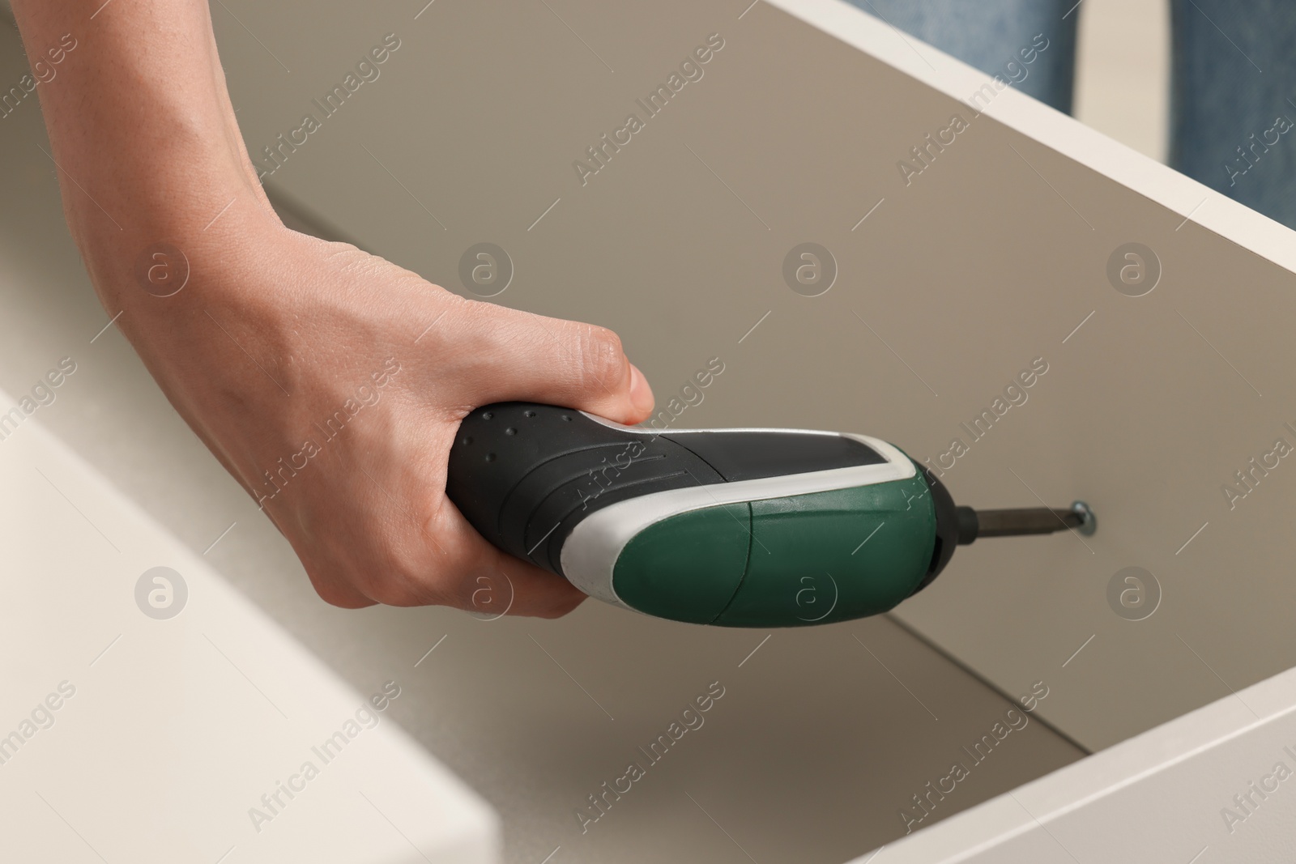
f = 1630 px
<question>Jaw opening for the cordless screwdriver seen at (716,516)? I need it in centimetres.</question>
<answer>4.6 centimetres wide.</answer>
<question>Straight-line distance, the metal drill bit shaft seen at (1024,521) to the cordless screwdriver seen at (716,516)? I need it in centimetres.</question>
<answer>Just about 14.2 centimetres.</answer>
